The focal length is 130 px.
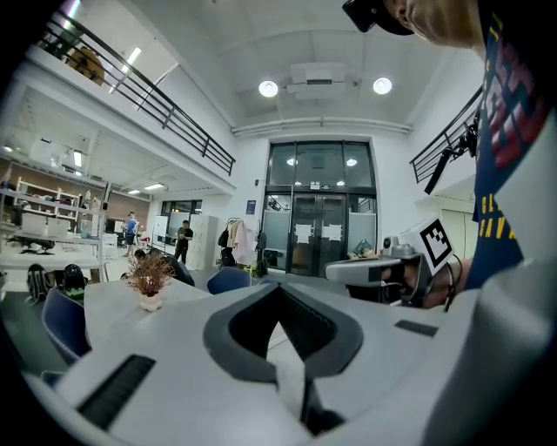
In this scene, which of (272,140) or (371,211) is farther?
(272,140)

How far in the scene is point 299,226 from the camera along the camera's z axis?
149.64 inches

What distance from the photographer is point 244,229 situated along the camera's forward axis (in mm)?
3655

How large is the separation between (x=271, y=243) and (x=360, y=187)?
3185mm

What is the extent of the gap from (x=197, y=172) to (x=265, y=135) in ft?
9.25

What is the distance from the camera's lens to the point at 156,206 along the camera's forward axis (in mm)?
4945

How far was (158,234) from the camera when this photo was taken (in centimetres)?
439.0

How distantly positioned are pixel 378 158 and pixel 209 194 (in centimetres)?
573.1

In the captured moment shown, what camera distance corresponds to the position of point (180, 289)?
0.68 metres

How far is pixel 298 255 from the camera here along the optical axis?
3697mm

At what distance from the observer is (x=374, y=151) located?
3258mm

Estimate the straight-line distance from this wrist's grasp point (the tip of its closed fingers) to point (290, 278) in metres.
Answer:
3.60

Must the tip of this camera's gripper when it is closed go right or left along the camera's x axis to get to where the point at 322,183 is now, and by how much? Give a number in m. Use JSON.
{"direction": "right", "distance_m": 1.355}

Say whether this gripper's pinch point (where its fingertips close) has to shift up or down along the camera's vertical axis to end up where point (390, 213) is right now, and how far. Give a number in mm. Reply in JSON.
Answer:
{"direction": "up", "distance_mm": 213}

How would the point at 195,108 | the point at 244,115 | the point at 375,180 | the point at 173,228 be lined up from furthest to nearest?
the point at 173,228, the point at 244,115, the point at 375,180, the point at 195,108

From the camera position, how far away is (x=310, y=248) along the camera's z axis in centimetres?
363.8

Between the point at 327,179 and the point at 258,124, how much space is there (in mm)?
2935

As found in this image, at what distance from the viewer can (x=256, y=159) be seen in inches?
164.12

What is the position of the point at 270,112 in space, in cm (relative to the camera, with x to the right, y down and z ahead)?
(-27.9, -392.2, 404.9)

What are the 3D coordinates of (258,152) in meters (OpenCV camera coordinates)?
(-0.647, -2.316, 4.191)

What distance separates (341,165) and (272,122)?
2.62m

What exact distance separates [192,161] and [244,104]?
3.06m

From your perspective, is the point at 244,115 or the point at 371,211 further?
the point at 244,115

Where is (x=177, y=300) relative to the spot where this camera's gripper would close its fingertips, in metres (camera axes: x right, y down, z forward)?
(-0.564, 0.392, 0.445)

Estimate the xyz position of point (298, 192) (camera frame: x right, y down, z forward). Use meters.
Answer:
(0.615, -0.842, 3.932)

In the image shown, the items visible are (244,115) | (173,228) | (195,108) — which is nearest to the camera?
(195,108)
